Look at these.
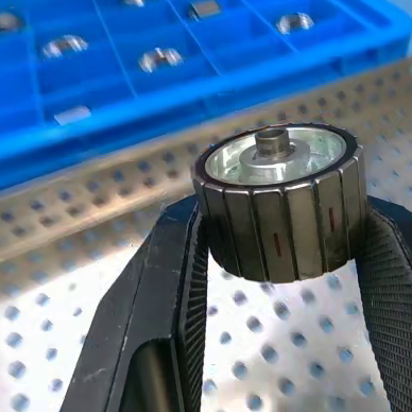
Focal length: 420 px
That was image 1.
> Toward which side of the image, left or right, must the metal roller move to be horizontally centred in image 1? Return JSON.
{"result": "left"}
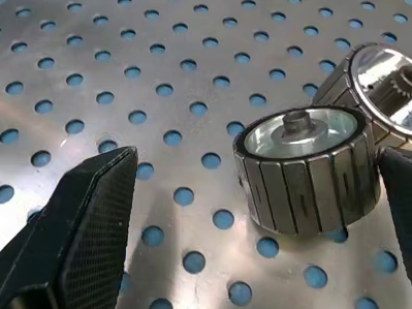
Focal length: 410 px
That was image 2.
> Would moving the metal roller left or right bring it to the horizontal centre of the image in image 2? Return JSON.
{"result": "left"}
